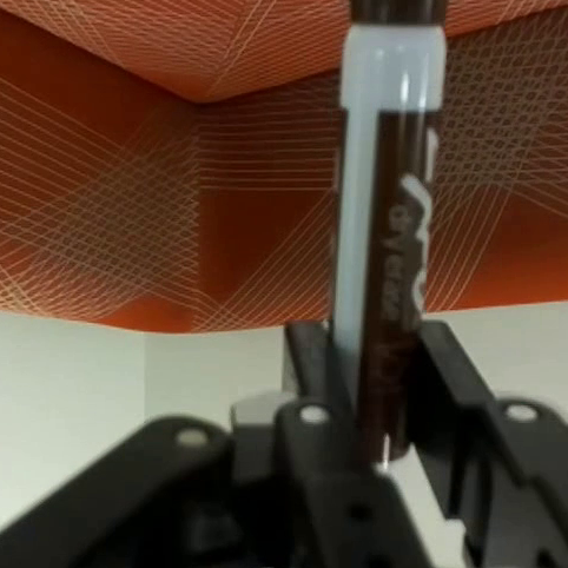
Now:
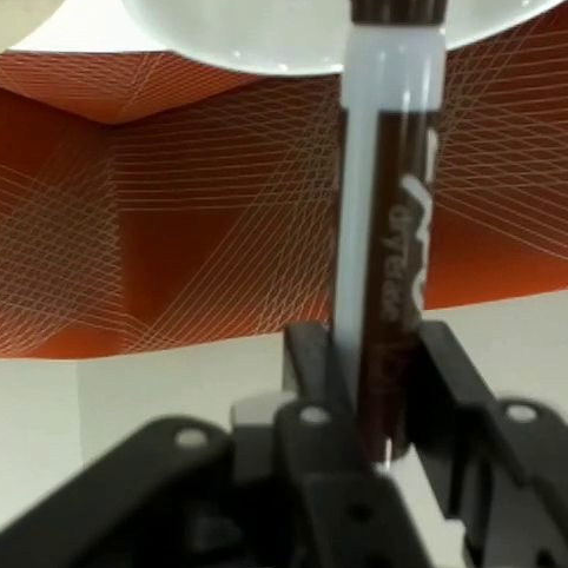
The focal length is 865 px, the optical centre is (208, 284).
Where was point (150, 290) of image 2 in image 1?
[224, 269]
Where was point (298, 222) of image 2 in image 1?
hidden
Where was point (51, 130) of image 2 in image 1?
[141, 101]
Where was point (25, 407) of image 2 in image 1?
[93, 377]
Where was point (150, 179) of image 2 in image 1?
[233, 158]
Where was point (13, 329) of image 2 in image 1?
[90, 290]
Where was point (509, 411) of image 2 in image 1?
on the gripper
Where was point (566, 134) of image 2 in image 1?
out of view
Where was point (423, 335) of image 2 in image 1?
on the gripper
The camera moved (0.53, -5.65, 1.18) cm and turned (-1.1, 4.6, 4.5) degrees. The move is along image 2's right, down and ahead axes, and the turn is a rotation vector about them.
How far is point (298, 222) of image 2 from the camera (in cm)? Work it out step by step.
Same point in image 1: hidden, so can't triangulate
Depth by eye ≈ 115.5 cm
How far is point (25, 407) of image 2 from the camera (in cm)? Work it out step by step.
Same point in image 1: (93, 377)
Lens distortion: small
Corrected for the turn = (93, 377) rotated by (1.1, -4.6, -4.5) degrees = (29, 373)
Disparity in y = 373 − 407 = -34 px
Pixels from centre = 373 − 284 = 89 px
Depth = (focal length × move down − pixels from centre × move ahead) ÷ disparity = (865 × (-5.65) − 89 × 1.18) ÷ (-34) = (-4887.25 − 105.02) ÷ (-34) = -4992.27 ÷ (-34) = 146.8 cm
